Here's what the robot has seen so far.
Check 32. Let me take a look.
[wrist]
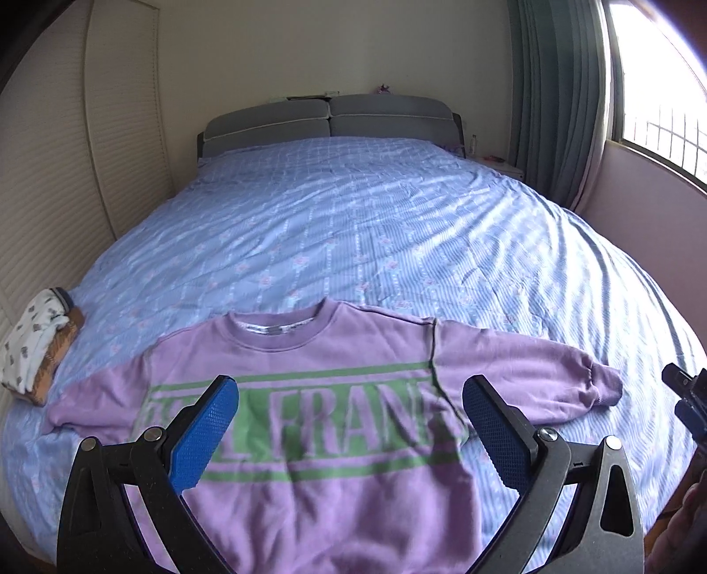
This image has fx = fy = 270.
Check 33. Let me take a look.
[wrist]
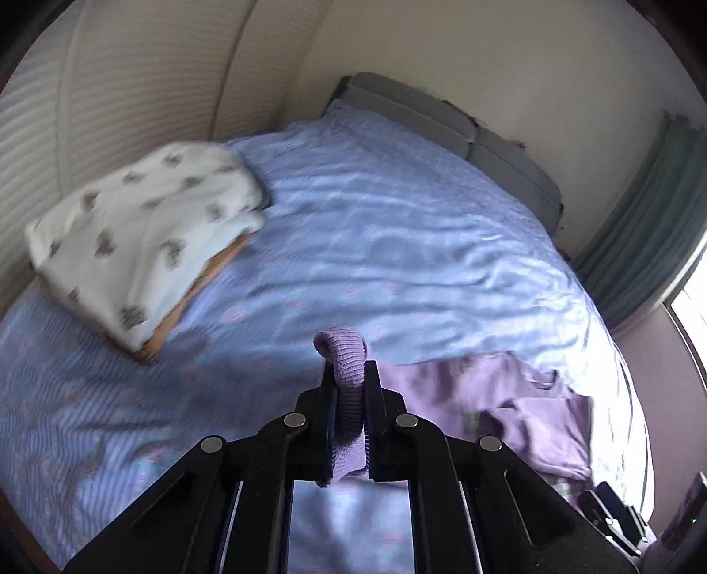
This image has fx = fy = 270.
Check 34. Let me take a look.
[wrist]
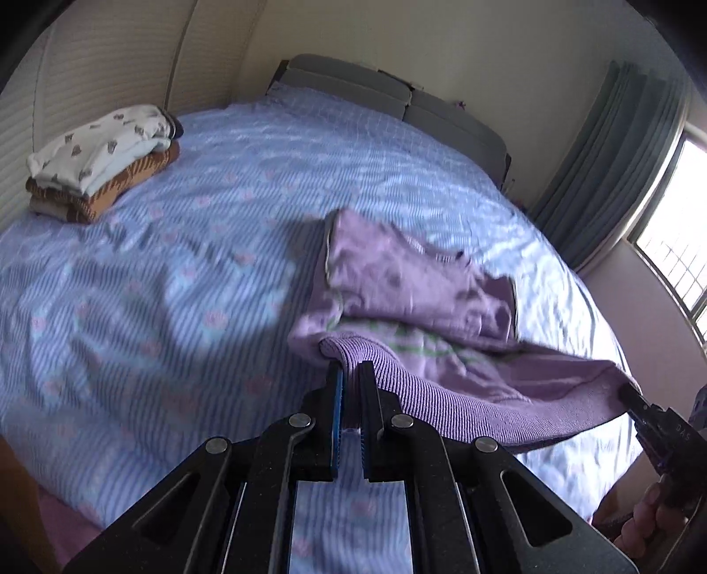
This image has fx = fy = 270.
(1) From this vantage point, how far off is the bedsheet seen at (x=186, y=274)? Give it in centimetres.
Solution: 23.8
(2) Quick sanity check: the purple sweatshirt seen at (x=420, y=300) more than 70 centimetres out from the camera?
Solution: No
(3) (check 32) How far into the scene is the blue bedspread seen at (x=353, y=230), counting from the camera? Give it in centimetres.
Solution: 54.6
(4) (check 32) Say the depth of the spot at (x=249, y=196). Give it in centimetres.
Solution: 82.9
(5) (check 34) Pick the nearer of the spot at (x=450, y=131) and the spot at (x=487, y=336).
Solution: spot at (x=487, y=336)
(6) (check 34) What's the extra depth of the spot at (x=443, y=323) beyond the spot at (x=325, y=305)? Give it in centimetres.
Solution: 5.3
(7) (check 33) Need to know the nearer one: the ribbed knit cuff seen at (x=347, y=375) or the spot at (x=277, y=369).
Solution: ribbed knit cuff seen at (x=347, y=375)
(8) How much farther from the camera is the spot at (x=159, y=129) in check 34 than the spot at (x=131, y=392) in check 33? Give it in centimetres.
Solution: 11.3
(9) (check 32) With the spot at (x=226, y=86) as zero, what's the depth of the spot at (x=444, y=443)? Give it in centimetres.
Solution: -121.5
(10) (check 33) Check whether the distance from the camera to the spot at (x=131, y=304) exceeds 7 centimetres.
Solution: Yes
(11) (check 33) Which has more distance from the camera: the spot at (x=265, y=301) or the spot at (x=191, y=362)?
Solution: spot at (x=265, y=301)
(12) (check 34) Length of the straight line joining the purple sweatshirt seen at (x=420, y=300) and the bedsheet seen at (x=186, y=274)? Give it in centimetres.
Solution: 25.3
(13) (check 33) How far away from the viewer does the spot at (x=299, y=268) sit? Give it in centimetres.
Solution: 33.0
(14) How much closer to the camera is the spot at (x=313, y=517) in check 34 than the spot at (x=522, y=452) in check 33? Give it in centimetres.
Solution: 8.6
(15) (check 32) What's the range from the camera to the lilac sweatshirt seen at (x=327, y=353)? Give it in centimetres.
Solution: 31.3
